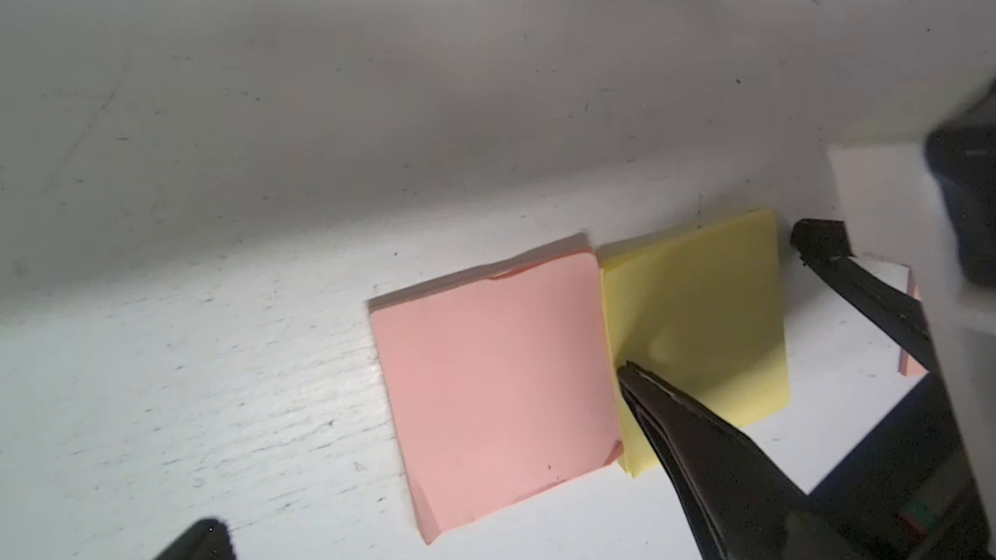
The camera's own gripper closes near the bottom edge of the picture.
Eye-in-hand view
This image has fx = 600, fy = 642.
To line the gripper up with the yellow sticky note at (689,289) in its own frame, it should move 6 cm right and 4 cm down.
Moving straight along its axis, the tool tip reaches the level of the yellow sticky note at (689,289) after 13 cm.
